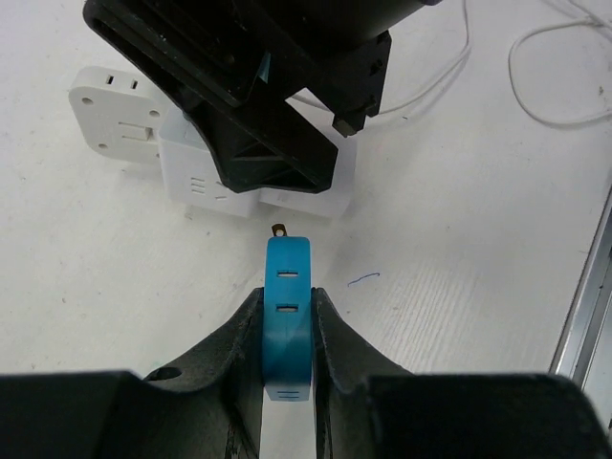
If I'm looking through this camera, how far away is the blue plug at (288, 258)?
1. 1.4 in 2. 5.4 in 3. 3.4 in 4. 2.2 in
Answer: 2
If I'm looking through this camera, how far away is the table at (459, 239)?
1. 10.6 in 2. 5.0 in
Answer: 1
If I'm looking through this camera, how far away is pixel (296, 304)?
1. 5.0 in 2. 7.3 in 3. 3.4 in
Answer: 1
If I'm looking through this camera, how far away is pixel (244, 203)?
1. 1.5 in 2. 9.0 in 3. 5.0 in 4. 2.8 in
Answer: 2
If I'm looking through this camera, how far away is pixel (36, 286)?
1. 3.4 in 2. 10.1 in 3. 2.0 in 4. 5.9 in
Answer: 2
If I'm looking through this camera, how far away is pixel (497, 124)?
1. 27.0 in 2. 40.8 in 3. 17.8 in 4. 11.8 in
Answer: 4
